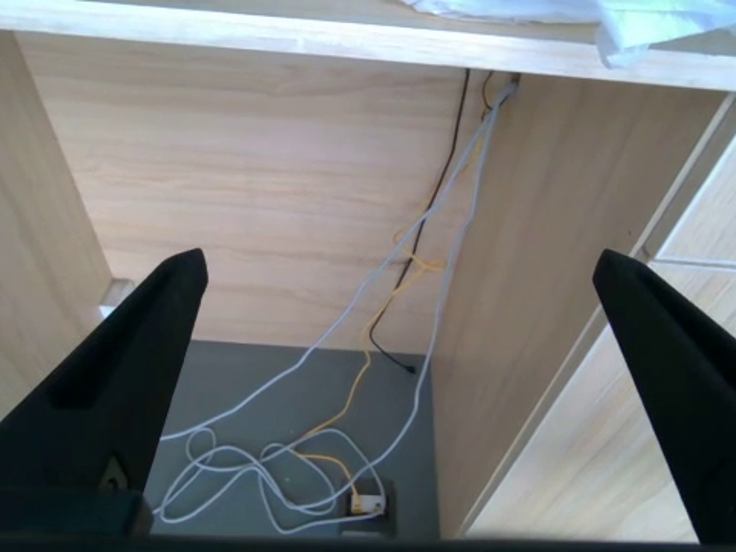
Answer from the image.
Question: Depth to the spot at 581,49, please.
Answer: 25.8 cm.

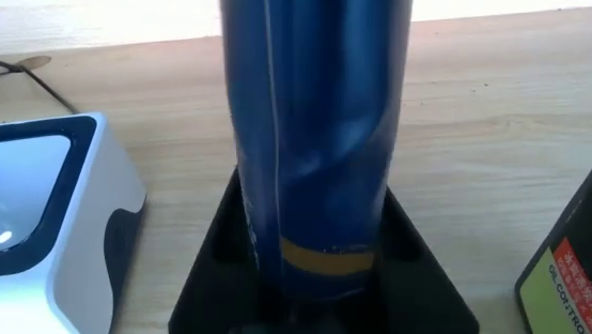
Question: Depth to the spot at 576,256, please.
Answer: 12.9 cm.

